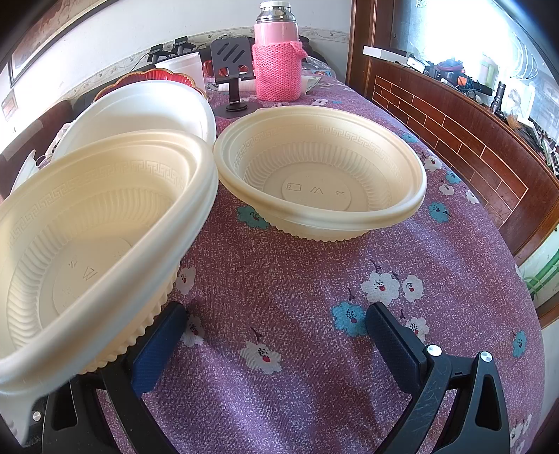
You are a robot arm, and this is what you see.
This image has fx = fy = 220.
I'd like the distance from the camera to the point at (392, 202). [cm] Just the number.
Answer:
15.2
What's the camera depth reading for the knitted sleeve at (278, 58)? [cm] Just the number.
Answer:
25.1
How far apart, point to point, are the knitted sleeve at (278, 58) and the point at (222, 232)? [cm] Just the number.
Answer:
28.0
